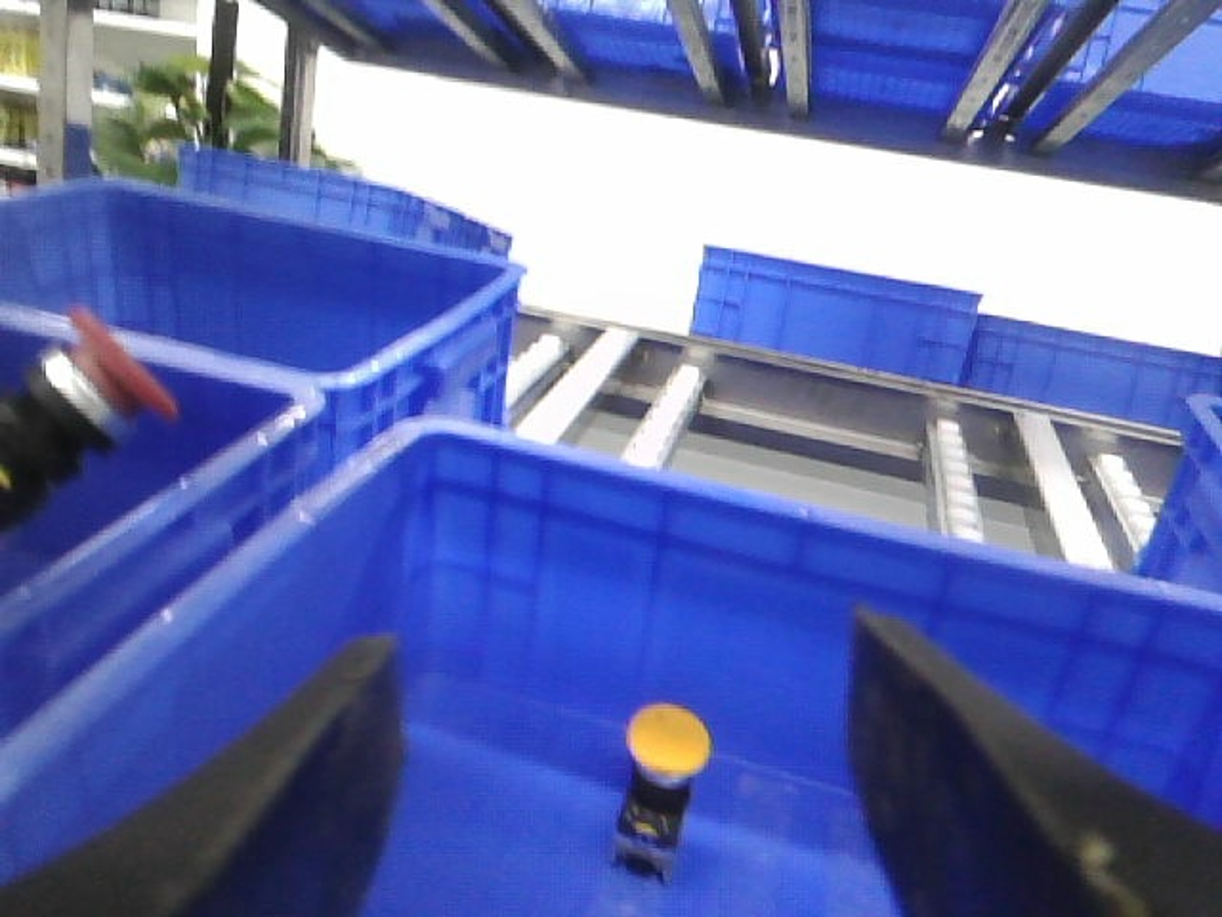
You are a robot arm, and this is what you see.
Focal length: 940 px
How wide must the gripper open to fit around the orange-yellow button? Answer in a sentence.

To fit around the orange-yellow button, the fingers should spread 39 millimetres.

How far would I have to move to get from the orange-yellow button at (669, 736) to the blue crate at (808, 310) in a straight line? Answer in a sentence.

The blue crate at (808, 310) lies at a distance from the orange-yellow button at (669, 736) of about 1145 millimetres.

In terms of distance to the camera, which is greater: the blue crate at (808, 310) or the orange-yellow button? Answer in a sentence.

In terms of distance to the camera, between the blue crate at (808, 310) and the orange-yellow button the larger belongs to the blue crate.

